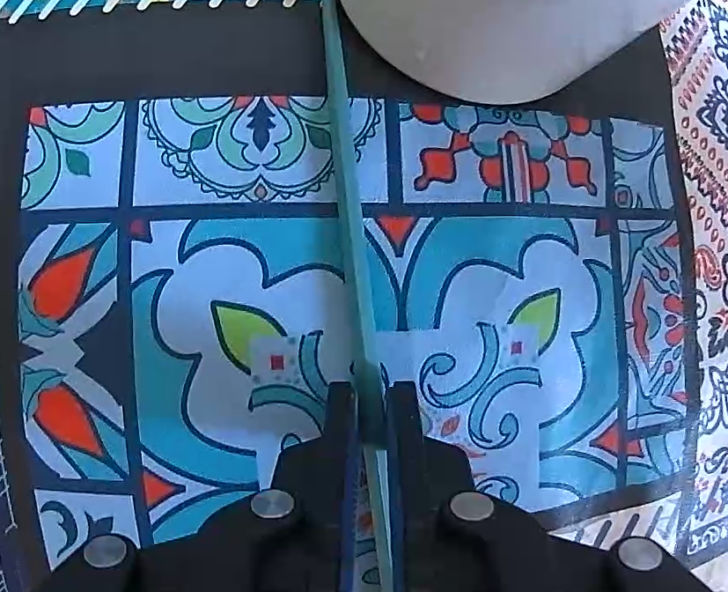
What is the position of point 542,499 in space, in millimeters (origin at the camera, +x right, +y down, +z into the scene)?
(50, 58, 140)

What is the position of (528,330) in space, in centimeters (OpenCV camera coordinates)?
(4.4, 1.0, 14.1)

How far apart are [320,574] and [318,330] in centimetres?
7.0

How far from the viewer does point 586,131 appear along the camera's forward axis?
0.15 meters

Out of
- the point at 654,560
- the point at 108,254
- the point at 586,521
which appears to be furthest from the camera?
the point at 586,521

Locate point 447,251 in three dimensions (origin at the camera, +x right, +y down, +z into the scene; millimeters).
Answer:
(22, -11, 138)

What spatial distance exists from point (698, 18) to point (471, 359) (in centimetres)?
16.5

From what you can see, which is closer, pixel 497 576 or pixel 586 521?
pixel 497 576

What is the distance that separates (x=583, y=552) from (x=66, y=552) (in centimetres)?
12.3

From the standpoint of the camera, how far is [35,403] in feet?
0.38

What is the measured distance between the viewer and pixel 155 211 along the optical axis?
4.90 inches

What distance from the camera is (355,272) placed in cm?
13.3

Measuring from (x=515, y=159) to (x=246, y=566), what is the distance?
0.397 ft

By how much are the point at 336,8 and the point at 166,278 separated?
86 millimetres

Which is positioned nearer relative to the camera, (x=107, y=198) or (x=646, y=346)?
(x=107, y=198)

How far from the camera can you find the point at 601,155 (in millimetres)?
149

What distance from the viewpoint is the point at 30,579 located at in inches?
4.41

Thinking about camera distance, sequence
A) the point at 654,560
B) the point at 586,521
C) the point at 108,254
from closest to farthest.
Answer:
the point at 654,560 → the point at 108,254 → the point at 586,521

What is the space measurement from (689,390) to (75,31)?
0.22 m

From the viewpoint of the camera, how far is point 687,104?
16.0 cm

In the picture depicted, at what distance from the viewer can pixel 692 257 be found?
155mm

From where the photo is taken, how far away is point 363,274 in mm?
134

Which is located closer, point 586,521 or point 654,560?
point 654,560
